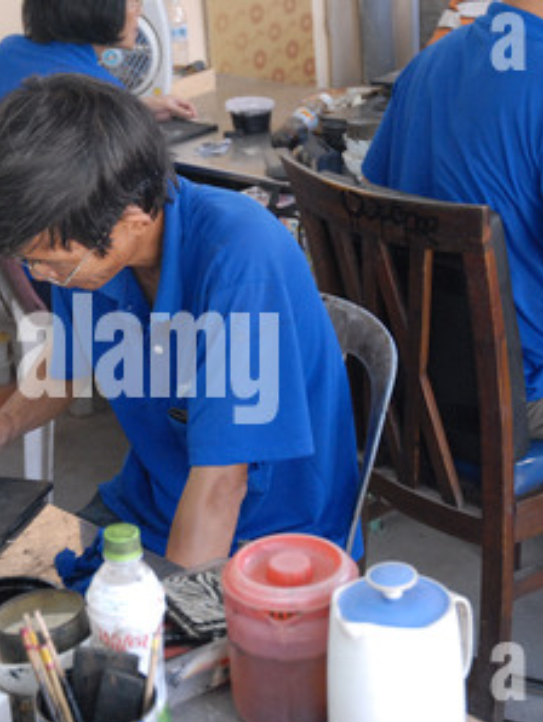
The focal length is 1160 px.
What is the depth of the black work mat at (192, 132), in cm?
342.8
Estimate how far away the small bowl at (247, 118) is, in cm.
335.2
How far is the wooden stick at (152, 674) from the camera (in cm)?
98.6
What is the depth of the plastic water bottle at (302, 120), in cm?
319.9
